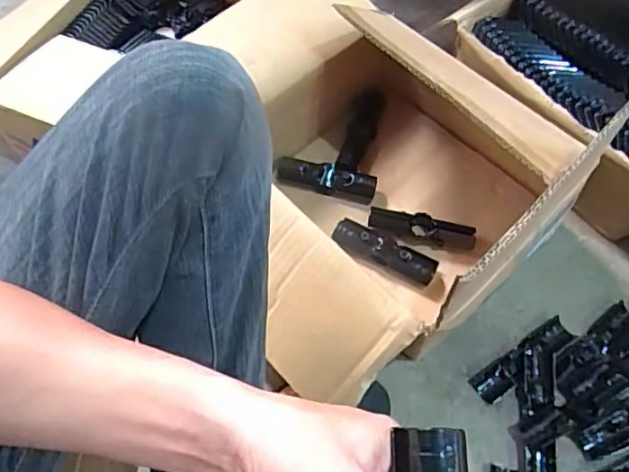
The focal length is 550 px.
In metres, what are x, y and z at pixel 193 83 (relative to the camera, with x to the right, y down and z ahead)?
(-0.075, -0.096, 0.338)

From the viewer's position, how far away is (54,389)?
306mm

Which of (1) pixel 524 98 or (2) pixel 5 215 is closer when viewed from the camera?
(2) pixel 5 215

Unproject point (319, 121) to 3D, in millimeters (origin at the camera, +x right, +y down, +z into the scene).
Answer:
(8, -163, 766)

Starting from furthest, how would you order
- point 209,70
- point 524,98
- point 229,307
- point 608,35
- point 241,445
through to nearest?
1. point 608,35
2. point 524,98
3. point 229,307
4. point 209,70
5. point 241,445

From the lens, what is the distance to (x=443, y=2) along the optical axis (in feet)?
3.015

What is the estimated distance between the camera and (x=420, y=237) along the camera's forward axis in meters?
0.685

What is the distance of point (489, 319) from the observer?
0.660 metres

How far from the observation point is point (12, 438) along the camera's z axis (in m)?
0.321

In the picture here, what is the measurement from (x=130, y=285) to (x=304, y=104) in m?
0.410

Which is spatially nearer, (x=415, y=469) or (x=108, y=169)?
(x=415, y=469)

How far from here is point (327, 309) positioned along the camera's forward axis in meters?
0.562

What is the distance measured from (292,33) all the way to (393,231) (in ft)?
0.921

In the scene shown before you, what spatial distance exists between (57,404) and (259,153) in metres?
0.194

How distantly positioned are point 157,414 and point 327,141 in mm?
562

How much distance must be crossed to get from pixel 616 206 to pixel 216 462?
0.542 m

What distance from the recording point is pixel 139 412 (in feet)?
0.995

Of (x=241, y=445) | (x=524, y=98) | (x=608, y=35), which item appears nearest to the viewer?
(x=241, y=445)

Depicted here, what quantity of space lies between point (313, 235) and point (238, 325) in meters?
0.159

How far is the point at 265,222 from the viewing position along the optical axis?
42.9 centimetres

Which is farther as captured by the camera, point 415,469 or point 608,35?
point 608,35

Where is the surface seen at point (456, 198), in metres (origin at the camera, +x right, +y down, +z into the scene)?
(0.195, -0.054, 0.752)

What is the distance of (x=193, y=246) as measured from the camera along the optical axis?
0.374 meters
